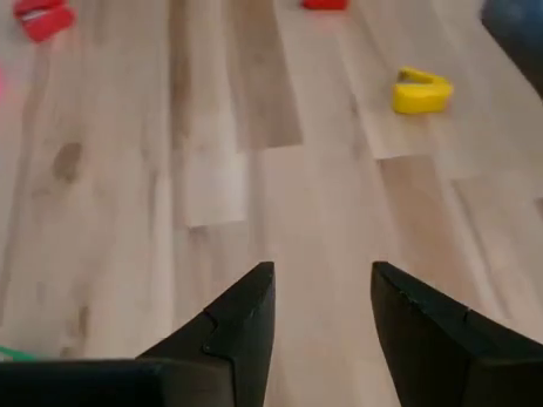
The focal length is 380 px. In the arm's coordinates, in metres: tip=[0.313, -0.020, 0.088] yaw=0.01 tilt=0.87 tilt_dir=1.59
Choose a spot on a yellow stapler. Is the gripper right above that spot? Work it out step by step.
Yellow stapler: at (423, 89)
Spot straight below the gripper: (317, 342)
Error right in the picture ≈ 0.076 m
Error up in the picture ≈ 0.160 m
Picture right, in the arm's axes = (cos(yaw), sin(yaw)) = (cos(0.01), sin(0.01)) = (1.000, 0.010)
Picture up, in the arm's axes = (-sin(yaw), cos(yaw)) = (-0.010, 1.000)
Move = error right × picture right + error up × picture up = 0.076 × (1.000, 0.010) + 0.160 × (-0.010, 1.000) = (0.074, 0.161) m
New position = tip + move = (0.313, -0.020) + (0.074, 0.161) = (0.387, 0.141) m
Distance to move = √(0.074² + 0.161²) = 0.177 m
Lined up (within 0.02 m)? 0.177 ≥ 0.02, so no
